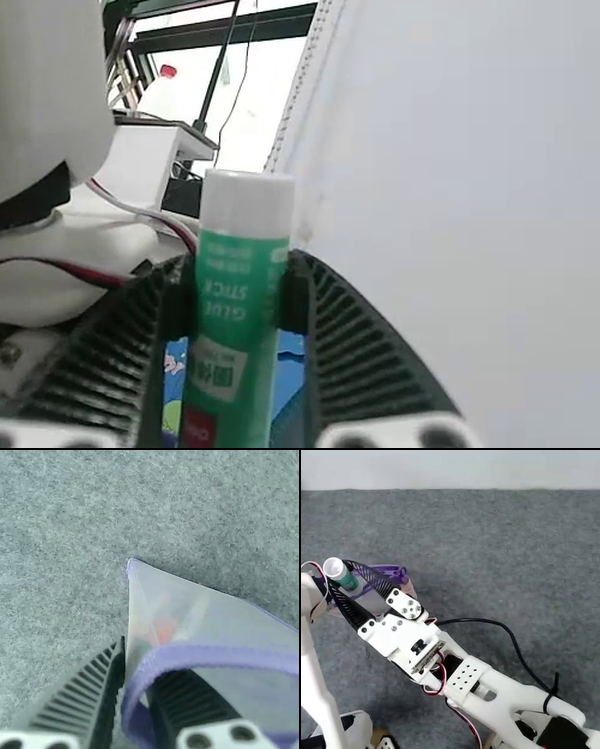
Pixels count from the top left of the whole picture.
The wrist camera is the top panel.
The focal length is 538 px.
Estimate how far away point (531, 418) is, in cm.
41.0
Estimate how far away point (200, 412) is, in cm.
12.3
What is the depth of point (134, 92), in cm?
163.9
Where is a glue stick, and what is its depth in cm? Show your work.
Pixel: (233, 327)
Edges: (196, 307), (277, 315)
Apparent size = √((277 − 196)² + (315 − 307)²) = 81 px
True size ≈ 1.8 cm
Distance = focal length × true size / apparent size = 538 × 1.8 / 81 = 12.0 cm
